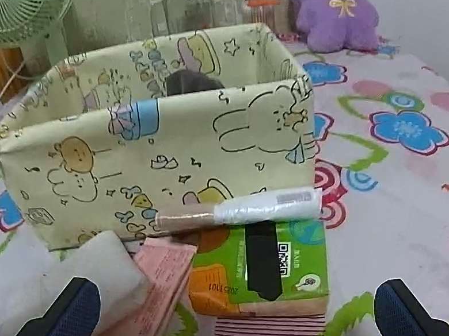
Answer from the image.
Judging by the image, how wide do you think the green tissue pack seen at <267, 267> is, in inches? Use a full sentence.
Measured across, the green tissue pack seen at <267, 267> comes to 2.7in.
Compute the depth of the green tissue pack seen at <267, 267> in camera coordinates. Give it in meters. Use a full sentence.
From the lens, the green tissue pack seen at <267, 267> is about 0.178m away.
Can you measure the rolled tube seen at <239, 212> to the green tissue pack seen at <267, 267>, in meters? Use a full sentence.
The actual distance between the rolled tube seen at <239, 212> and the green tissue pack seen at <267, 267> is close to 0.034m.
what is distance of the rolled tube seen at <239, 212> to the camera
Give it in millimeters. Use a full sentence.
The camera sees the rolled tube seen at <239, 212> at a depth of 193mm.
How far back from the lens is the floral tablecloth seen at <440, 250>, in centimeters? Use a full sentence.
The camera is separated from the floral tablecloth seen at <440, 250> by 19.2cm.
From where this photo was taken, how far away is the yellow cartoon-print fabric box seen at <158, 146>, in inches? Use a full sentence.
From where the picture was taken, the yellow cartoon-print fabric box seen at <158, 146> is about 7.4in away.
